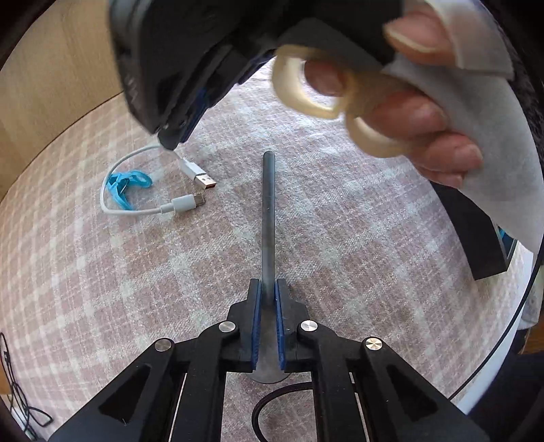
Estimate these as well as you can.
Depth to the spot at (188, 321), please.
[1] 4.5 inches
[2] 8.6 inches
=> [1] 4.5 inches
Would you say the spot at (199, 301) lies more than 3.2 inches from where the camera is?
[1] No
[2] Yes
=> [2] Yes
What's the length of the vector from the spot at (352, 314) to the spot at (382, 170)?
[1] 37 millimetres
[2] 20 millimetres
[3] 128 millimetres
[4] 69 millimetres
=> [3] 128 millimetres
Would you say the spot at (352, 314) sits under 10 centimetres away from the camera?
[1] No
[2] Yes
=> [1] No
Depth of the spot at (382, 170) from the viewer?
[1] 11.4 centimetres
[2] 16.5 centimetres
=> [2] 16.5 centimetres
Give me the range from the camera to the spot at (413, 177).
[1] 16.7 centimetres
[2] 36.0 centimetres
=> [1] 16.7 centimetres
